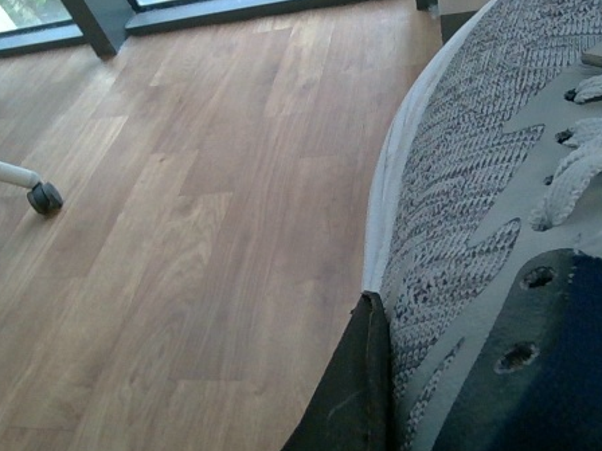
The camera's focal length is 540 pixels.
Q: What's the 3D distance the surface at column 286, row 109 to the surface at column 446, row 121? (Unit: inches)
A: About 37.9 inches.
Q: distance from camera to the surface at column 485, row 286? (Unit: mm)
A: About 76 millimetres.
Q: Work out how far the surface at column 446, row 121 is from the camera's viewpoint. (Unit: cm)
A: About 11.9 centimetres.
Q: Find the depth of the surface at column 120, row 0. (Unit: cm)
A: About 149.3 centimetres.
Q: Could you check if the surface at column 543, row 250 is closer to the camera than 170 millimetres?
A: Yes.
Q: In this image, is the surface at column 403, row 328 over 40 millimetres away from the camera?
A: Yes.
